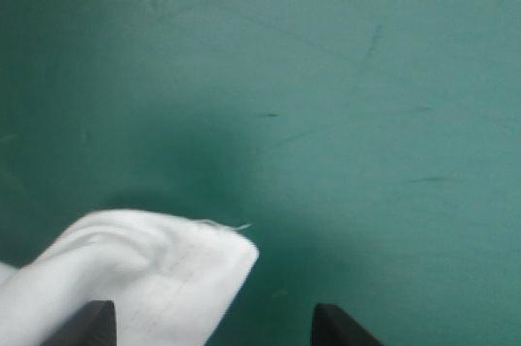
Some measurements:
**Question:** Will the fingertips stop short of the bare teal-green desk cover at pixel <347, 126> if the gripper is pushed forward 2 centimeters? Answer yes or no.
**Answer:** Yes.

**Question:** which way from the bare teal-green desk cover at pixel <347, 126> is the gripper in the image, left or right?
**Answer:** Left.

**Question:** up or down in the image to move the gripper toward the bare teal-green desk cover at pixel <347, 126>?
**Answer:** Up.

